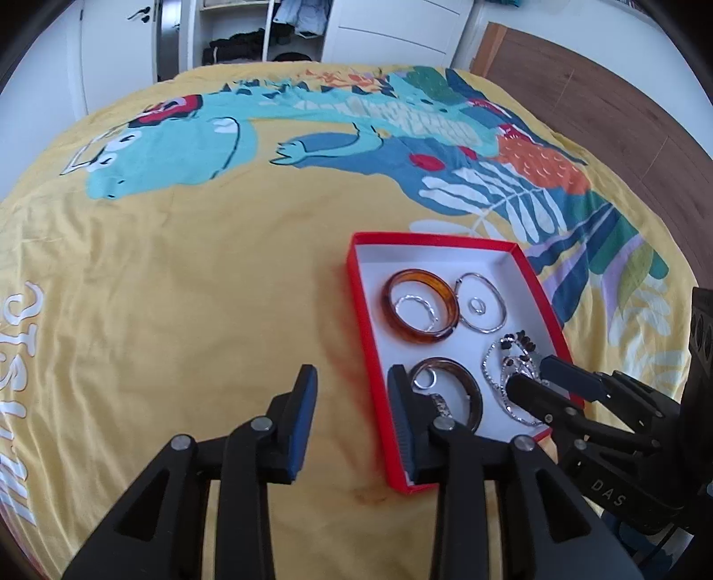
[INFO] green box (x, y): Not visible
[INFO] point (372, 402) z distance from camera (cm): 19.1
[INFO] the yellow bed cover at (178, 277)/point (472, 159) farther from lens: point (472, 159)
